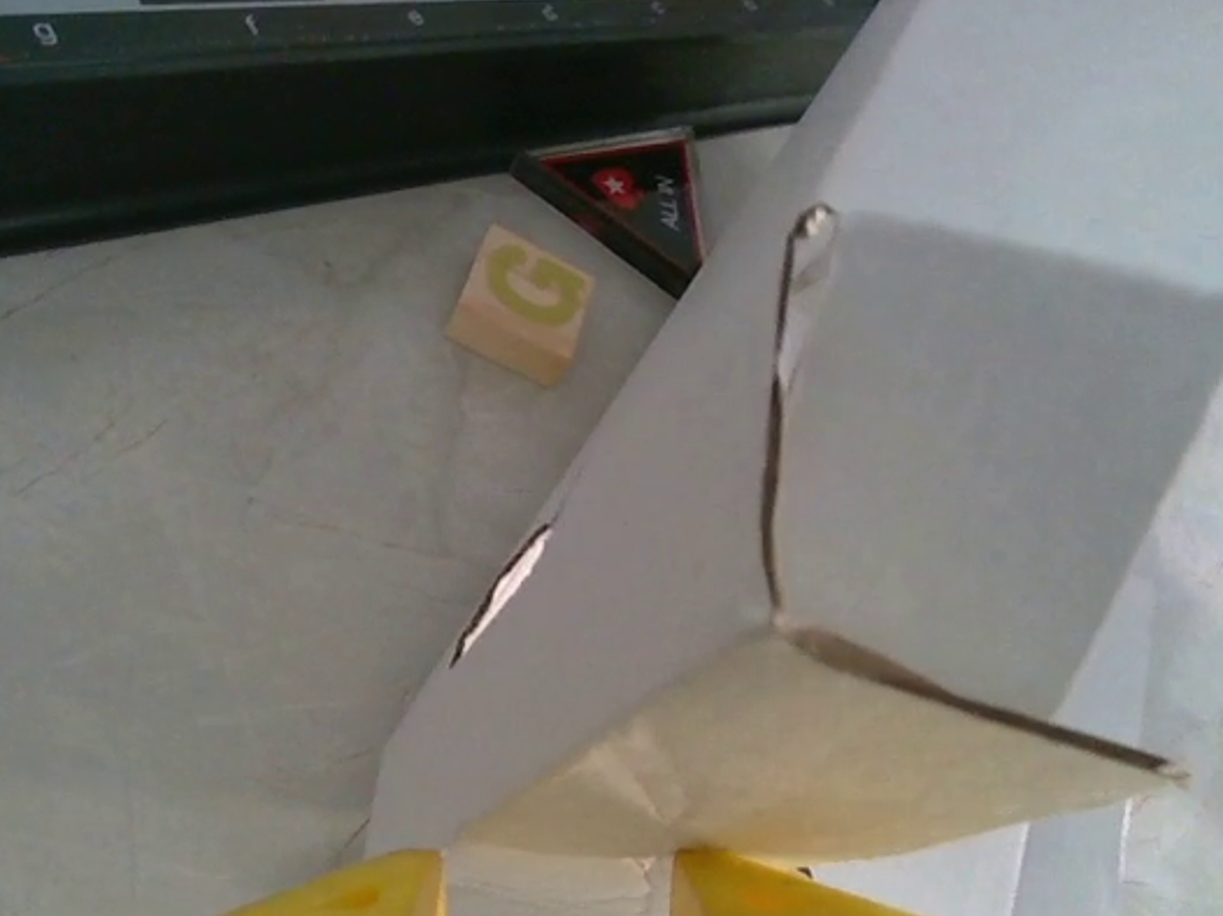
Starting from the paper box near <831, 554>, which way in the image do you go to reach the small red-and-black triangular tag: up or down?
=> Up.
In relation to the paper box near <831, 554>, is the small wooden block near <521, 310> right or left in the image?
=> Left.
So if the small wooden block near <521, 310> were to go to where the small red-and-black triangular tag near <628, 191> is, what's that move in the camera's left/right, up/down and forward/back? Round it.
=> 0.03 metres to the right / 0.05 metres up / 0.04 metres forward.
